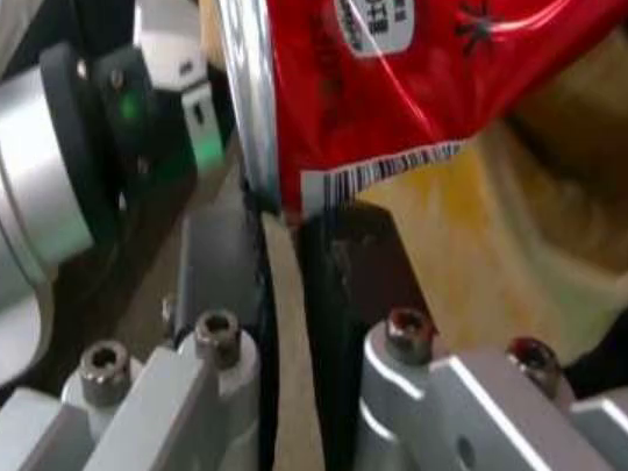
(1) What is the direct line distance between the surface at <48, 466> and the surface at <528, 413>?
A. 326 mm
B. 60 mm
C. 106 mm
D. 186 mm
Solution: B. 60 mm
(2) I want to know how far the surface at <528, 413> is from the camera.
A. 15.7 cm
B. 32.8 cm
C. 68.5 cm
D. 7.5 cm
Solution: D. 7.5 cm
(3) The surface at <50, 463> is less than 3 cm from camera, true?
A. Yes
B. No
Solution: B. No
